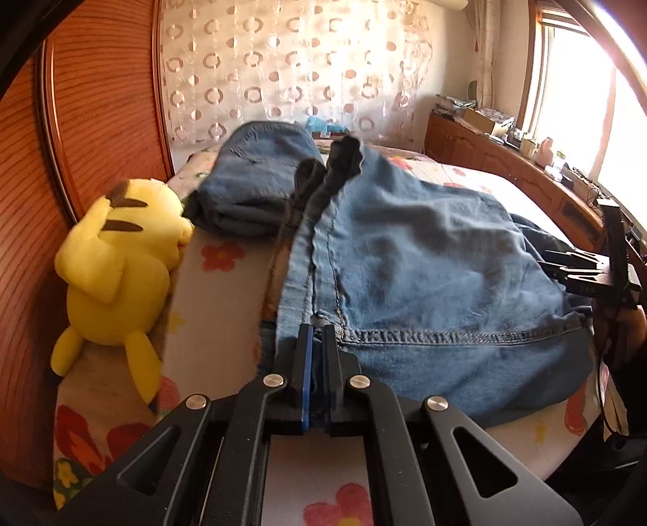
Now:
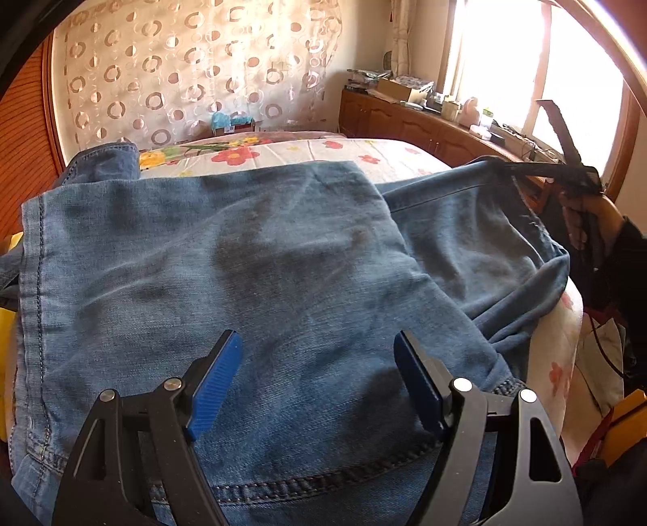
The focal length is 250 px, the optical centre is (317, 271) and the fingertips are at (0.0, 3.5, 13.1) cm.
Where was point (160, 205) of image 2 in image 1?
[405, 186]
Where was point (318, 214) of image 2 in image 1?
[489, 221]
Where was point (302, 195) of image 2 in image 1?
[478, 207]
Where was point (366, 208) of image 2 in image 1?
[509, 225]
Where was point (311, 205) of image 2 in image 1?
[484, 214]
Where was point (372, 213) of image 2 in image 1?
[512, 228]
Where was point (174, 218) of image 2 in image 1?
[413, 196]
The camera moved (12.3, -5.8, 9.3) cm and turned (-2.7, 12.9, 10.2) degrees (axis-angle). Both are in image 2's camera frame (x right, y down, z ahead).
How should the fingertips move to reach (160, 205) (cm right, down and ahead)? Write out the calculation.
Match in image 1: (405, 186)
Lens distortion: too large to triangulate
Depth ≈ 14.1 cm
Right of the camera ≈ -10.6 cm
Down from the camera ≈ -4.4 cm
From the fingertips = (right, down, depth) − fingertips = (-10.6, -4.4, 14.1) − (0.0, 3.5, 13.1) = (-10.6, -7.9, 1.0) cm
Would closing now pinch that exact spot? no
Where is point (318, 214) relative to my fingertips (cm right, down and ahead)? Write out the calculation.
Match in image 1: (489, 221)
Lens distortion: too large to triangulate
Depth ≈ 16.6 cm
Right of the camera = (x − centre x) × depth / focal length = (318 − 317) × 16.6 / 250 = 0.1 cm
Down from the camera = (y − centre y) × depth / focal length = (214 − 271) × 16.6 / 250 = -3.8 cm
From the fingertips = (right, down, depth) − fingertips = (0.1, -3.8, 16.6) − (0.0, 3.5, 13.1) = (0.1, -7.3, 3.5) cm
Would closing now pinch that exact spot? no
